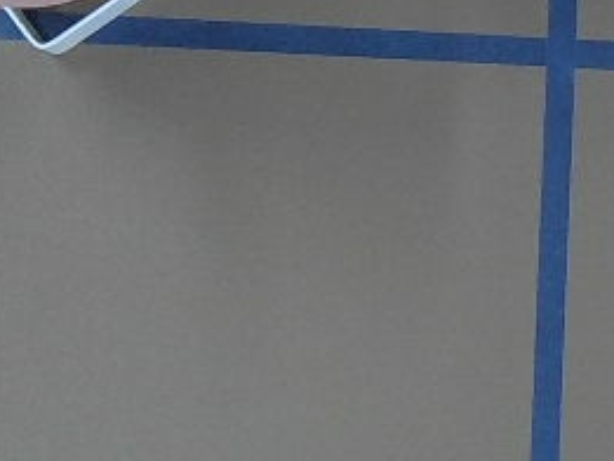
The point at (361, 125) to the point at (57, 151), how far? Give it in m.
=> 0.100 m
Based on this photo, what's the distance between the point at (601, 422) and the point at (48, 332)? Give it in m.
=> 0.186 m
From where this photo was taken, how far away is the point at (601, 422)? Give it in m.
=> 0.362 m
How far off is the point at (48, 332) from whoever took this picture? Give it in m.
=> 0.378 m
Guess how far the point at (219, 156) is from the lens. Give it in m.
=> 0.372 m
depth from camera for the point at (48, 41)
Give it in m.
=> 0.376 m
